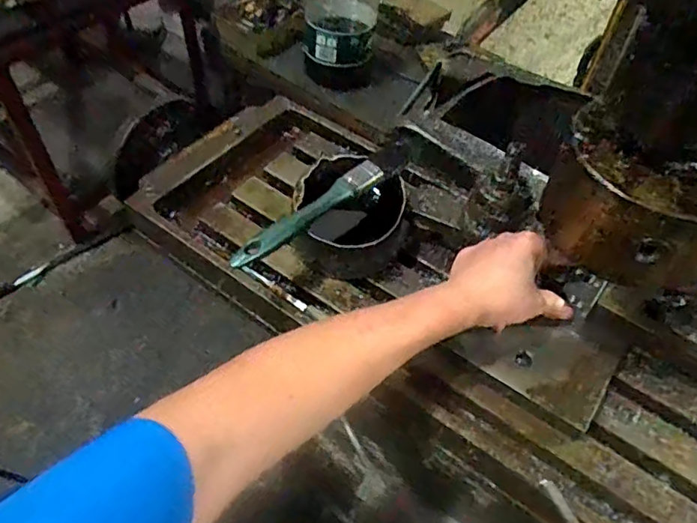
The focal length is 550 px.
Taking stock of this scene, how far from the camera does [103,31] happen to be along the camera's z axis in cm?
190.9

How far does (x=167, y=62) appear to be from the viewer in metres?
2.30

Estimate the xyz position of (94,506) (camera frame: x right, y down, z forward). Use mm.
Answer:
(-108, 104, 235)

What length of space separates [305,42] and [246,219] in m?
0.88

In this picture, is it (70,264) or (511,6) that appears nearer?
(511,6)

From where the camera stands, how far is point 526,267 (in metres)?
0.43

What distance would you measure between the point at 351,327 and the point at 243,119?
392 millimetres

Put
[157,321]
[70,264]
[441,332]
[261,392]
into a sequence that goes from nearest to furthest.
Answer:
[261,392], [441,332], [157,321], [70,264]

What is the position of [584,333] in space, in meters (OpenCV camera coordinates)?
(0.196, 0.060, 0.461)

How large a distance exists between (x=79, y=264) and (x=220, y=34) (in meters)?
0.81

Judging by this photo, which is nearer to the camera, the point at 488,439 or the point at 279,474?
the point at 488,439

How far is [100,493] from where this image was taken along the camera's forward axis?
0.24 metres

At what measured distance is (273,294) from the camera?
0.51 m

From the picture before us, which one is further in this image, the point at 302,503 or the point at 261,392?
the point at 302,503

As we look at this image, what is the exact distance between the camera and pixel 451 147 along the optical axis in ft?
2.05

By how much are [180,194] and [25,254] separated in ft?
5.03

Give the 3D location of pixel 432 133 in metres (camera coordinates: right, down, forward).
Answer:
(0.096, -0.147, 0.637)

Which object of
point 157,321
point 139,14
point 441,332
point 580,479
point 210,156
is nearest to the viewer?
point 441,332

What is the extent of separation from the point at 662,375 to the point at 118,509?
435mm

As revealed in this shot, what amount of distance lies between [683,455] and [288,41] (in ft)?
4.51

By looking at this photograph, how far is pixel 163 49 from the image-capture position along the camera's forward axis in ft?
7.43

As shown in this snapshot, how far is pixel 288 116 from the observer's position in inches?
26.54

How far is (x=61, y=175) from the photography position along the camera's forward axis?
170.8 cm
